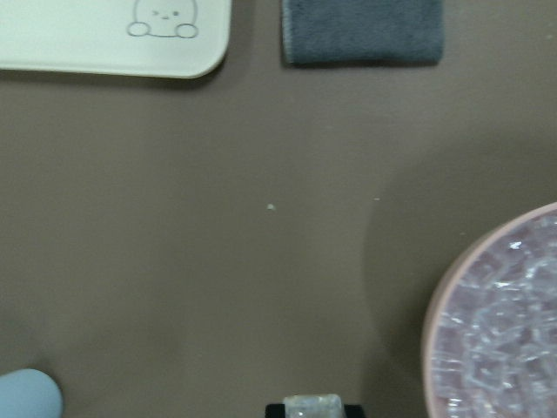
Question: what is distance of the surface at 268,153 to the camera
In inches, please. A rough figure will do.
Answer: 13 inches

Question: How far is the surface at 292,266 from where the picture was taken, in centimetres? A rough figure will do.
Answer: 32 centimetres

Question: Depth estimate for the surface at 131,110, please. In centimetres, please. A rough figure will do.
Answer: 34 centimetres

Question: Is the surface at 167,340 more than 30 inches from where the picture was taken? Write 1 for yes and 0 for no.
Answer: 0

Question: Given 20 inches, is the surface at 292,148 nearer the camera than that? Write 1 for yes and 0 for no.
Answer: 1

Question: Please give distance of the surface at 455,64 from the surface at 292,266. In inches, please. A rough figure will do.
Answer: 8 inches

